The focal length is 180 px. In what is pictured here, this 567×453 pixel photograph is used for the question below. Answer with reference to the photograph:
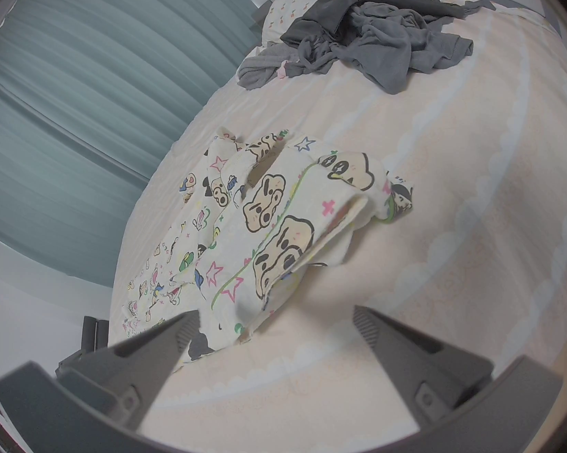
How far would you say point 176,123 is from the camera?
1106 millimetres

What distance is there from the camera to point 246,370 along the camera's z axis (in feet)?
0.42

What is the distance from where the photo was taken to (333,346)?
0.342ft

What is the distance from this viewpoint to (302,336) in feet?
0.39

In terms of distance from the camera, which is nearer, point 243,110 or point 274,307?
point 274,307

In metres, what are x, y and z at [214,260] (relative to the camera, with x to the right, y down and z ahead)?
(-0.063, 0.032, 0.155)

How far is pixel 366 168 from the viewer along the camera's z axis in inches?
3.56

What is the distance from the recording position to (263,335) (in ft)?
0.44

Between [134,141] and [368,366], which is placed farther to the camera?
[134,141]

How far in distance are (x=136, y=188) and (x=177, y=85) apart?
905 mm

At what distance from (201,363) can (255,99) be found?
52.5 centimetres

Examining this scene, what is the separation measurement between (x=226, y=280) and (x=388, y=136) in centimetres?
19.4

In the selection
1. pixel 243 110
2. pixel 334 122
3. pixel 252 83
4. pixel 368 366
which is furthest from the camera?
pixel 252 83

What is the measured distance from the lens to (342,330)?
106mm

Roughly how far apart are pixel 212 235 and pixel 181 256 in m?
0.11

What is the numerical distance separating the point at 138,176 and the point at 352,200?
1698 mm

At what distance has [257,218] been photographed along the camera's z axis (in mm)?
142

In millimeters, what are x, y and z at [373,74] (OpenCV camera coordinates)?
(112, -180, 158)

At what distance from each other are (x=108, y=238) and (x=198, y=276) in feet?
6.60

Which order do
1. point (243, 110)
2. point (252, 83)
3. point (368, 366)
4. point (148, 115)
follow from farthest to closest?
point (148, 115)
point (252, 83)
point (243, 110)
point (368, 366)

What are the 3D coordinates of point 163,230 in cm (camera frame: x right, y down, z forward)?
(-30.9, 1.1, 40.0)

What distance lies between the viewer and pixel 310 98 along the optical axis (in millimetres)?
243
